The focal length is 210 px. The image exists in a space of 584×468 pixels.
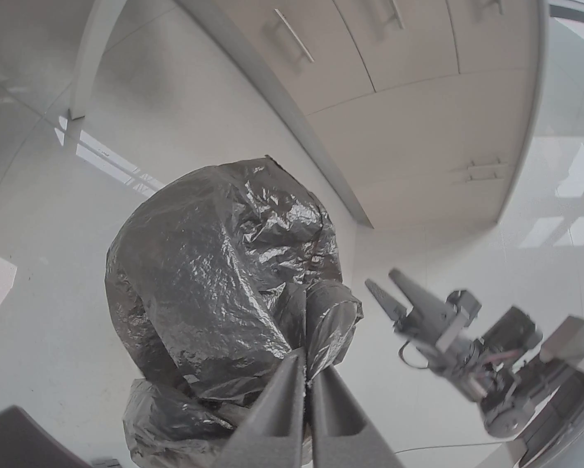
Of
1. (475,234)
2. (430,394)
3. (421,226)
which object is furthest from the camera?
(421,226)

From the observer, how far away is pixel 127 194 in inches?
12.58

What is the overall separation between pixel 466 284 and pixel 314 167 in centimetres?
86.7

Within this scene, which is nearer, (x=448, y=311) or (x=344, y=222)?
(x=448, y=311)

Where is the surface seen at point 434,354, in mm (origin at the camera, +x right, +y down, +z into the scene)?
(153, 128, 180)

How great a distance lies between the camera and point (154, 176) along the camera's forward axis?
1.189 ft

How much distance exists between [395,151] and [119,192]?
75.4 centimetres

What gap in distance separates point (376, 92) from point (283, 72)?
0.826ft

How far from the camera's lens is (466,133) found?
0.490 m

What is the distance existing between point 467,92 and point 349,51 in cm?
31.9

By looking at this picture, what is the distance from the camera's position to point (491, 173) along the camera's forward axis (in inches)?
22.51

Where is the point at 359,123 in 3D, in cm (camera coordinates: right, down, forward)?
(20.0, -33.8, 58.9)

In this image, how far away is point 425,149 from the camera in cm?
60.0

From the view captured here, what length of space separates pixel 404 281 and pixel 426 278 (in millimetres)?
914

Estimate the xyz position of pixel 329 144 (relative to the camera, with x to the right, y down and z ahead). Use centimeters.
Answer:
(12.8, -30.8, 70.2)

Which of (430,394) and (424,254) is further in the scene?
(424,254)

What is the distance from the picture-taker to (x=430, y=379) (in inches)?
27.22

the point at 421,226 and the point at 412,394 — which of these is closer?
the point at 412,394

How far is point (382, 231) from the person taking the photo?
1140 mm

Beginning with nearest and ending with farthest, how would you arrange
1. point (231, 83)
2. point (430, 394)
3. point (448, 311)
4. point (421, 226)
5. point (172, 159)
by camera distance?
point (448, 311) < point (172, 159) < point (231, 83) < point (430, 394) < point (421, 226)

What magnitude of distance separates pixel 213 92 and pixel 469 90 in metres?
0.652

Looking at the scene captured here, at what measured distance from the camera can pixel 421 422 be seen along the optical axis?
614mm

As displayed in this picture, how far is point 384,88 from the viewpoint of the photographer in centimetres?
46.7
